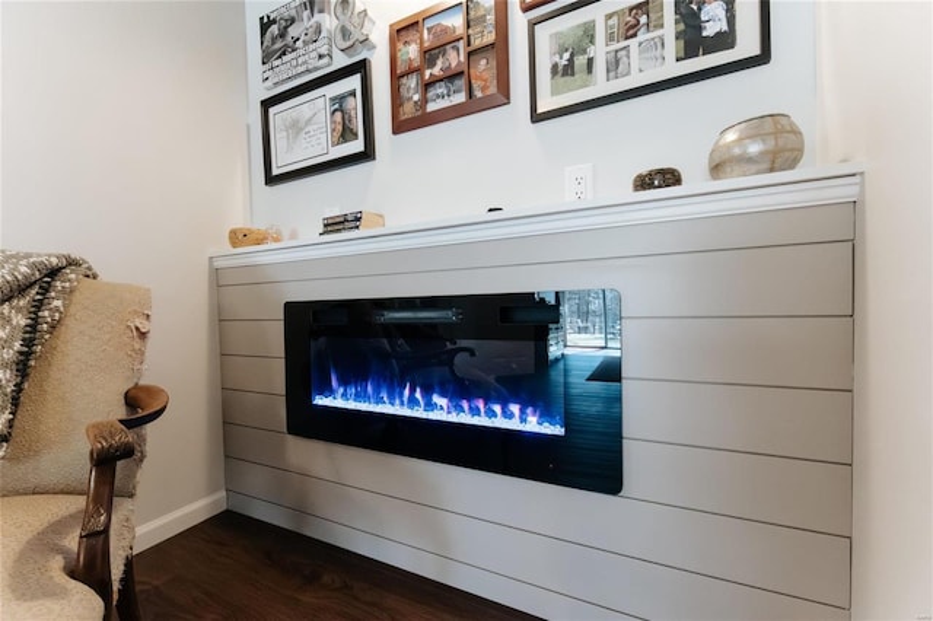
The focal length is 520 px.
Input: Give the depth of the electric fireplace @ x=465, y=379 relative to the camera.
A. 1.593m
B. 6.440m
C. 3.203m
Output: A. 1.593m
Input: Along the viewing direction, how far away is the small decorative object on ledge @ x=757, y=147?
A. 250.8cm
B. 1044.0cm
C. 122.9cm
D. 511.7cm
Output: C. 122.9cm
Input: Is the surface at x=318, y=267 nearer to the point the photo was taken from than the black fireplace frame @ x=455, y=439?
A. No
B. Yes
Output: A. No
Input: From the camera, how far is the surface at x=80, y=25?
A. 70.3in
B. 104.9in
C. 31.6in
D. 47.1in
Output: A. 70.3in
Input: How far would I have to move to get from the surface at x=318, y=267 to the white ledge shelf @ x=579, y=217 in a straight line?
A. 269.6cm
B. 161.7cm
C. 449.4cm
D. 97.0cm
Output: D. 97.0cm
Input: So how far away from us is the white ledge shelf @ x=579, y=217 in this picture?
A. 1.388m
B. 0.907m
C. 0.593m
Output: A. 1.388m
